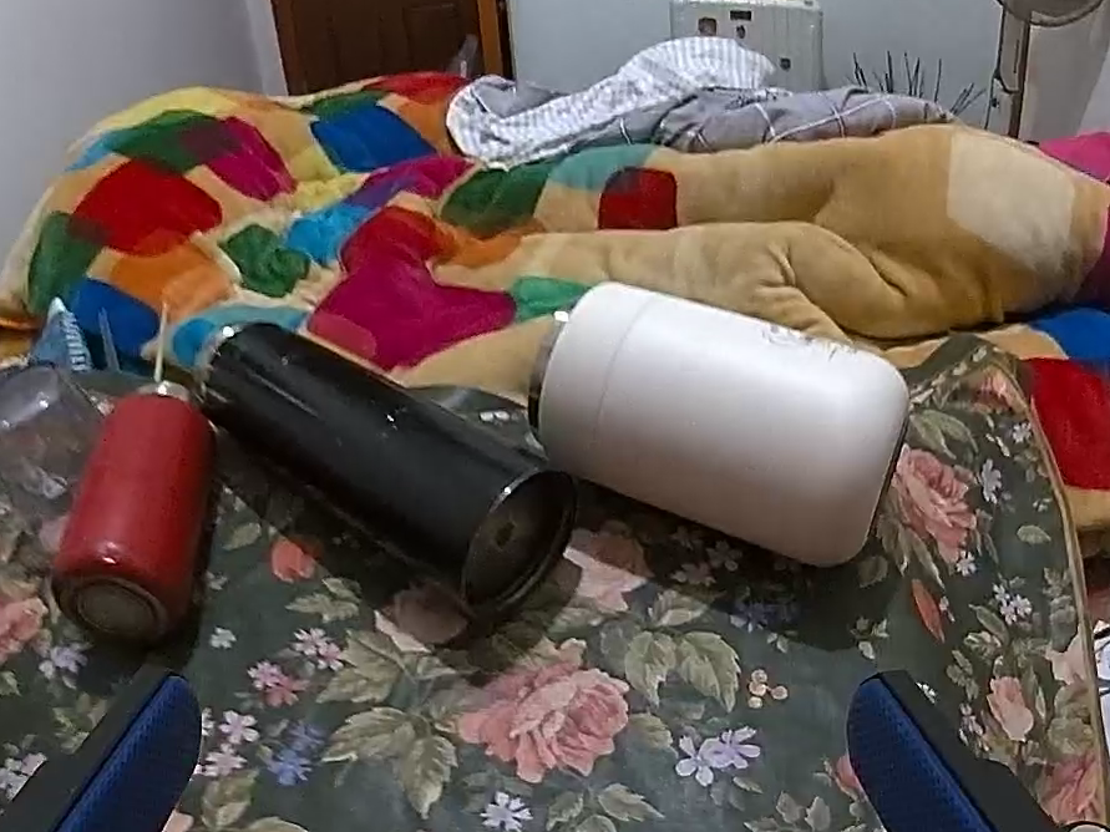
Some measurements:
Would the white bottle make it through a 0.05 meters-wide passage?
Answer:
no
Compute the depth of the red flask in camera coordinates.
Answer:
0.264 meters
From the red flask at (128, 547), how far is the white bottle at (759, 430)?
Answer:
0.232 meters
